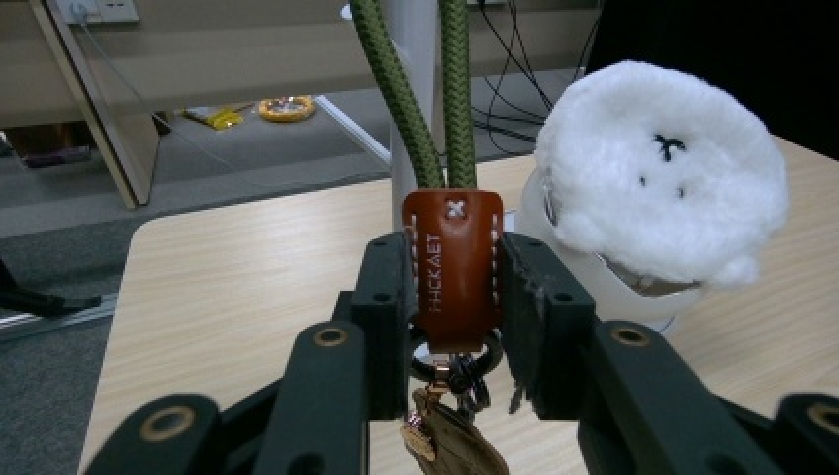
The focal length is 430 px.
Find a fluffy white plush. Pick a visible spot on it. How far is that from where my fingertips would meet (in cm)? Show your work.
Where the fingertips would meet: pixel (456, 266), depth ≈ 11.4 cm
Fluffy white plush: pixel (657, 183), depth ≈ 25.6 cm
Forward = object depth - fingertip depth = 25.6 - 11.4 = 14.2 cm
Right of the fingertips ≈ 13.3 cm
Down from the fingertips ≈ -4.0 cm
Distance = √(forward² + right² + down²) = √(14.2² + 13.3² + (-4.0)²) = 19.9 cm
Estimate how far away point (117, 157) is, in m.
1.33
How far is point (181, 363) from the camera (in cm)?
28.4
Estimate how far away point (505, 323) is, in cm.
9.4
